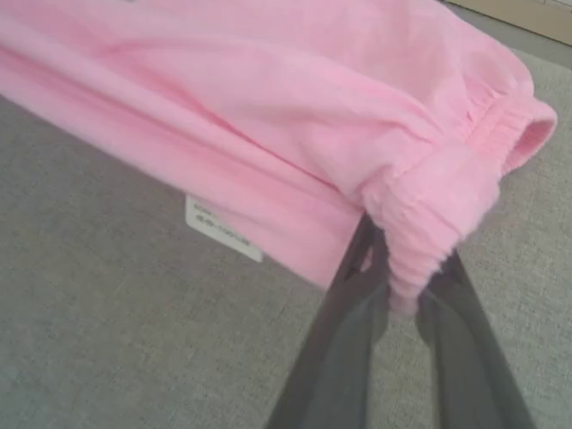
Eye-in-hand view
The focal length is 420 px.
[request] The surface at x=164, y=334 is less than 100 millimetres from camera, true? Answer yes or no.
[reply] no
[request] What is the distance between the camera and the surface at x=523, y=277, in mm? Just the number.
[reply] 179
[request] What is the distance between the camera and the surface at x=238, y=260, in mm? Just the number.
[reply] 207
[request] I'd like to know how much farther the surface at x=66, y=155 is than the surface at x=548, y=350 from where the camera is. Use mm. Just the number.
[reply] 84
